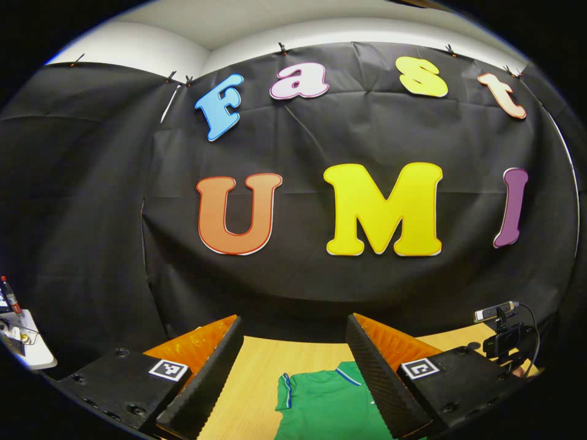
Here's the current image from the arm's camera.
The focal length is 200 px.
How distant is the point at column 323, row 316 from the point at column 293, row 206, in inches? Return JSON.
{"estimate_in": 14.5}
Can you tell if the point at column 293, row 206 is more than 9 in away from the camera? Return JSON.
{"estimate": true}
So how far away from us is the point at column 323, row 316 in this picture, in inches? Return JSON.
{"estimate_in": 19.8}
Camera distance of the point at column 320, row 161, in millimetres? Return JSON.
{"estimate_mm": 505}
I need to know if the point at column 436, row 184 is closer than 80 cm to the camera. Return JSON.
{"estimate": true}
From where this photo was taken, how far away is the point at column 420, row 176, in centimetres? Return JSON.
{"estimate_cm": 43.1}
